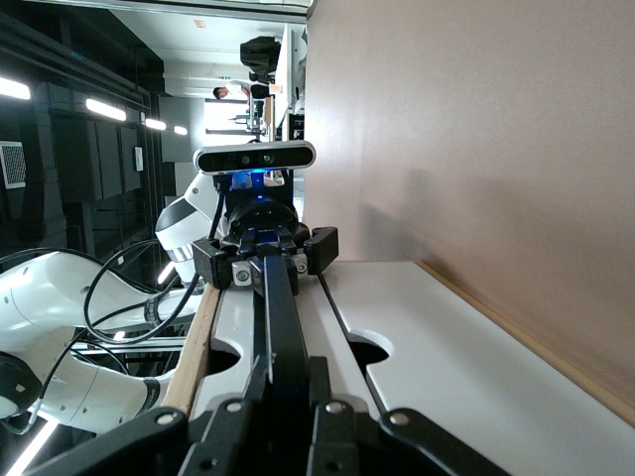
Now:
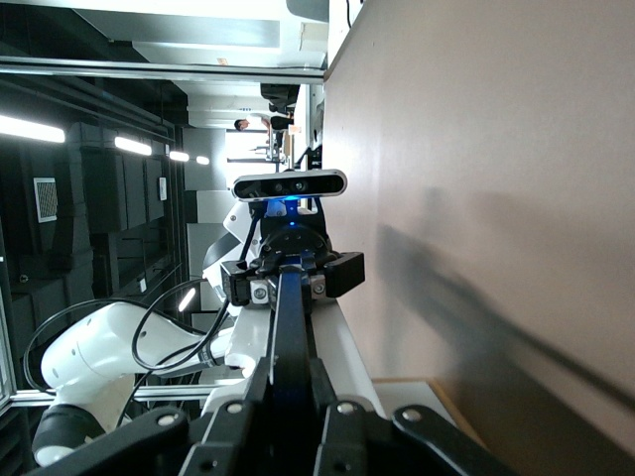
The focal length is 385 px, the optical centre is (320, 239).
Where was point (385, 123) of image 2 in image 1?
[371, 24]
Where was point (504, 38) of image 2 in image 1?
out of view
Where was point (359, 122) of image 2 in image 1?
[343, 41]
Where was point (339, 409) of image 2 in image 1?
on the gripper
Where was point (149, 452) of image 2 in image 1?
on the gripper
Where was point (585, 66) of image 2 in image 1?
out of view
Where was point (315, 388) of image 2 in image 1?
on the gripper
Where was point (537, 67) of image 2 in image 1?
out of view
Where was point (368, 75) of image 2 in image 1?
out of view
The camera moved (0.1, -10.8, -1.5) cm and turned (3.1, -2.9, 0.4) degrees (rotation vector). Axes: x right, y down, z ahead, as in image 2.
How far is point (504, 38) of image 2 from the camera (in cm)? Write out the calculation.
Same point in image 1: out of view, so can't triangulate
Depth ≈ 27.8 cm
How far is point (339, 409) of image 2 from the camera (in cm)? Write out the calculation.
Same point in image 1: it moves with the camera, so can't triangulate
Depth ≈ 11.7 cm
